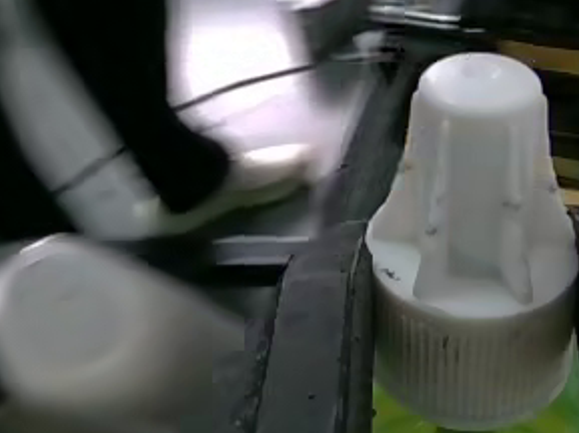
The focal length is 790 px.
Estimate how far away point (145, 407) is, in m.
0.372
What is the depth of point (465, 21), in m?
0.142
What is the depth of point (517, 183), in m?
0.086
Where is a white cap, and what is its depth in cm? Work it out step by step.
Location: (469, 239)
Edge pixels: (459, 57), (482, 427)
Size in pixels = sqrt((482 - 459)^2 + (427 - 57)^2) = 371 px
Real size ≈ 4.5 cm
Depth = focal length * real size / size in pixels = 790 * 4.5 / 371 = 9.6 cm
